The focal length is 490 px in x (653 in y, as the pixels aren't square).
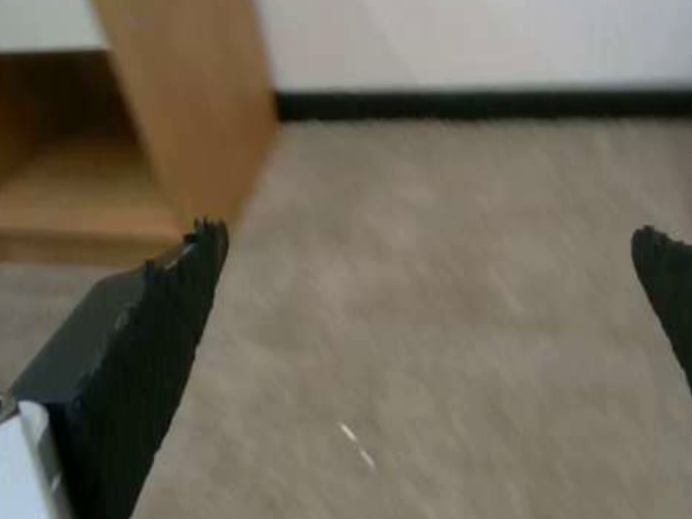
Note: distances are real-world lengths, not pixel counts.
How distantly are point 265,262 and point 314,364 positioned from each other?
17.3 centimetres

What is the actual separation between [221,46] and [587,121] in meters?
0.608

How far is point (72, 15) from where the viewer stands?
54.4cm

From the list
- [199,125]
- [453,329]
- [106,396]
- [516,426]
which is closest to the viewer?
[106,396]

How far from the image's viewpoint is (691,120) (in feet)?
2.431

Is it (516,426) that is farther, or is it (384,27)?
(384,27)

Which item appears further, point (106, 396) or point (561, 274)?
point (561, 274)

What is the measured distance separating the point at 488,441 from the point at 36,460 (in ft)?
1.634

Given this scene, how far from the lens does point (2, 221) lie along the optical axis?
77.6 cm

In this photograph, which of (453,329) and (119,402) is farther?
(453,329)

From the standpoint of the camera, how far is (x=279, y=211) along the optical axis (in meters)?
0.791

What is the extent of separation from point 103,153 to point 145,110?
285 millimetres

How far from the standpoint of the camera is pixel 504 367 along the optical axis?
21.84 inches

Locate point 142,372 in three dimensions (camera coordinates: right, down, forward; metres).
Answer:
(-0.035, 0.015, 0.088)

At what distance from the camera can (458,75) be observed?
820 mm

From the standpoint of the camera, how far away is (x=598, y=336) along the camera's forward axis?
0.553 metres

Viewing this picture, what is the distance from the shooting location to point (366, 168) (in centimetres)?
82.0

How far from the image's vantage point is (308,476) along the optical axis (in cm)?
52.7

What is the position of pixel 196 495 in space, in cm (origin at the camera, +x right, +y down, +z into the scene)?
(-15.8, 18.9, 54.0)

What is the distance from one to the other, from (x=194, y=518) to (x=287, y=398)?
13.3 cm

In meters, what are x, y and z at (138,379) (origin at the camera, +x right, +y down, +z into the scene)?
(-0.035, 0.015, 0.087)

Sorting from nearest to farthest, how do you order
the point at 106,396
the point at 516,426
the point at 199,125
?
the point at 106,396 → the point at 516,426 → the point at 199,125

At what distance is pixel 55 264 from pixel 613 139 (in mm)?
906
